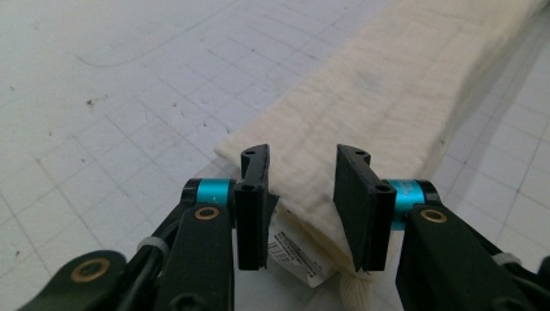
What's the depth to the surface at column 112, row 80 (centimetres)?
17.9
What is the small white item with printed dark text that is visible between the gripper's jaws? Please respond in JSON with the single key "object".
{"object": "label"}
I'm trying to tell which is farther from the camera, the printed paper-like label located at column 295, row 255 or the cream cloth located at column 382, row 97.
cream cloth
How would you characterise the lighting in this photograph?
Soft and somewhat dim
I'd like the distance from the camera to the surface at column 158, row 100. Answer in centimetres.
16.8
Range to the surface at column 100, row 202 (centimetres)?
13.0
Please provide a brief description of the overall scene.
A black two-jaw gripper with blue metallic parts is positioned over a cream-coloured piece of fabric that has a printed tag near its end. The fabric lies on a pale surface marked with a grid of lines.
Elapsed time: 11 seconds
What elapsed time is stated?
11 seconds
